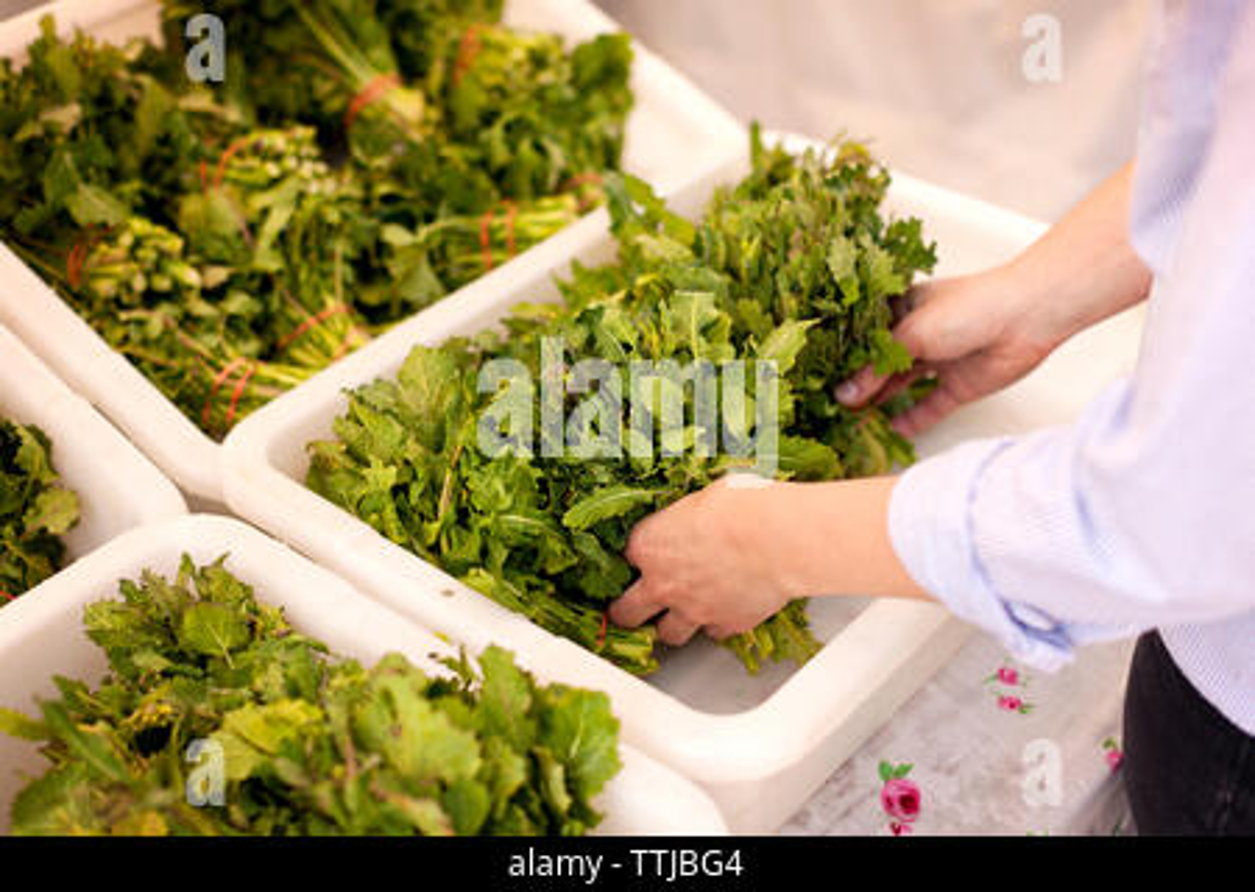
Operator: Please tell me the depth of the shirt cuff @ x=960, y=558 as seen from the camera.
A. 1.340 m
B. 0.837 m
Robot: B
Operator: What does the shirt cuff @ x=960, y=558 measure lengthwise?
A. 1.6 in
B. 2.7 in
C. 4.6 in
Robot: C
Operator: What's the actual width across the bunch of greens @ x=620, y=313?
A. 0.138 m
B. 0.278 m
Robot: B
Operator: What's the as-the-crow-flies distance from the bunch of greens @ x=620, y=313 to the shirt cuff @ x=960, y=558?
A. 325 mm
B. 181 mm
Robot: A
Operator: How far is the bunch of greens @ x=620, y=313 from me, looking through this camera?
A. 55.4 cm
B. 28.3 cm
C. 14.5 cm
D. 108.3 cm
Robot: D
